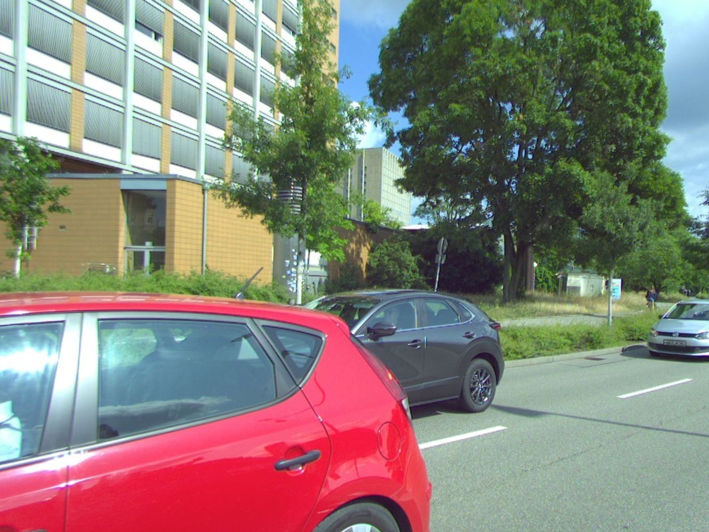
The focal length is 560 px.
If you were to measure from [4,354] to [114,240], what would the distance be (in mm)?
21851

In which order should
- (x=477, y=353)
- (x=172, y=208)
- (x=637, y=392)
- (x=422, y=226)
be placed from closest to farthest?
(x=477, y=353) → (x=637, y=392) → (x=172, y=208) → (x=422, y=226)

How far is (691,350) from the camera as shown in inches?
507

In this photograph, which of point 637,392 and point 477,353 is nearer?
point 477,353

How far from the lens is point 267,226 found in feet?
29.5

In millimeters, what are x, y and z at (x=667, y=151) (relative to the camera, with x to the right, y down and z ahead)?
(15044, -5281, 26680)

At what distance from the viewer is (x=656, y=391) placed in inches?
340

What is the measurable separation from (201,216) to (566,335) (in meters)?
14.9

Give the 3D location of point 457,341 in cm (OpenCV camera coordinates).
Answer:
(128, 90, 686)

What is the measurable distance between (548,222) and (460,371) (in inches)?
825

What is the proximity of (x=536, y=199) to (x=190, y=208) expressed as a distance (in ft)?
57.0

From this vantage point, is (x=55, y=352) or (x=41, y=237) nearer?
(x=55, y=352)

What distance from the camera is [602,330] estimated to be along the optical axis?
590 inches

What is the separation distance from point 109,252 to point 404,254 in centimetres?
1856

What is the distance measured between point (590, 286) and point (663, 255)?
20.6 meters

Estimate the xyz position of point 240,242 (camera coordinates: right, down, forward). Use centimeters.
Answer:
(-498, -99, 2484)

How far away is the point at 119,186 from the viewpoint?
73.1 feet

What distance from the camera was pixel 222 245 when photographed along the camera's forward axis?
23881mm

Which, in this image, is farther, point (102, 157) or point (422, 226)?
point (422, 226)

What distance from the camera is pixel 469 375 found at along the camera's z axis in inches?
274

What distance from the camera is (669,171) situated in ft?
96.8

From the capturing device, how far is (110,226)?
22.3 metres

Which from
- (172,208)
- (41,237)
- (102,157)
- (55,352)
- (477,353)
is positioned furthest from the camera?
(102,157)
